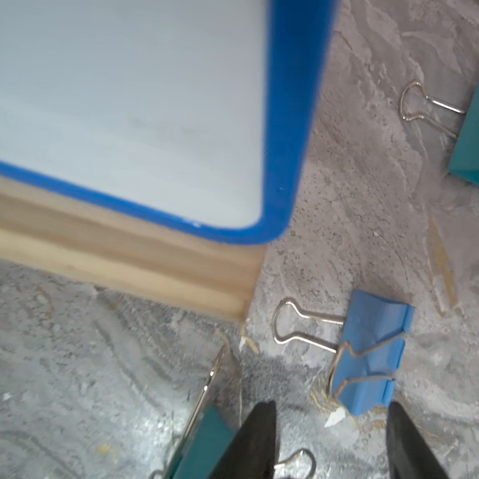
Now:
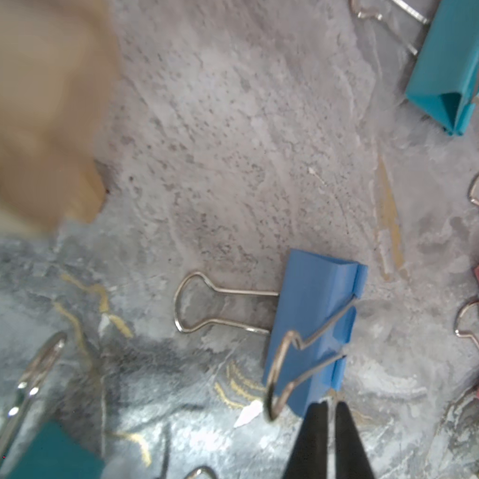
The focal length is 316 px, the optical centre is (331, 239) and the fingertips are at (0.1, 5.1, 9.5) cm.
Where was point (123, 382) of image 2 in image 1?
[252, 384]
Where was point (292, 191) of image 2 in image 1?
[362, 249]
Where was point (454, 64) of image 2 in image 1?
out of view
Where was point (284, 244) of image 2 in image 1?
[357, 289]
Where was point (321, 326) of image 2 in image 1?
[372, 346]
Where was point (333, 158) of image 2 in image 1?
[392, 223]
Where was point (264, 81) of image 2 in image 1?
[339, 176]
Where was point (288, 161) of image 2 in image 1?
[358, 228]
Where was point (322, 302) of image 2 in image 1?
[375, 330]
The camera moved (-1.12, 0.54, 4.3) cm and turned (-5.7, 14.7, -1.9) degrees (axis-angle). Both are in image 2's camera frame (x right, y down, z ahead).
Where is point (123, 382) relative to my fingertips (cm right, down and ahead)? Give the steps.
In image 1: (252, 384)
Lens distortion: small
Without the rotation = (252, 384) rotated by (5.7, -14.7, 1.9) degrees = (158, 356)
Shift in x = 158 − 123 = 35 px
Pixels from centre = 158 − 331 = -173 px
Depth = (focal length × move right − pixels from centre × move ahead) ÷ shift = (316 × (-1.12) − (-173) × 4.3) ÷ 35 = (-353.92 − (-743.9)) ÷ 35 = 389.98 ÷ 35 = 11.1 cm
Right of the camera ≈ -7.3 cm
Down from the camera ≈ 4.7 cm
From the fingertips = (right, down, depth) − fingertips = (-7.3, 4.7, 11.1) − (0.1, 5.1, 9.5) = (-7.4, -0.4, 1.6) cm
Between the fingers? no
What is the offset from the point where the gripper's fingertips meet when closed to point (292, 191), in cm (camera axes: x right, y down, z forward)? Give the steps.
In image 1: (362, 249)
Lens distortion: small, but non-square pixels can throw off triangulation
Depth ≈ 12.0 cm
Right of the camera = (x − centre x) × depth ÷ focal length = (292 − 331) × 12.0 ÷ 316 = -1.5 cm
Down from the camera = (y − centre y) × depth ÷ focal length = (191 − 239) × 12.0 ÷ 316 = -1.8 cm
From the fingertips = (right, down, depth) − fingertips = (-1.5, -1.8, 12.0) − (0.1, 5.1, 9.5) = (-1.6, -6.9, 2.5) cm
Between the fingers? no
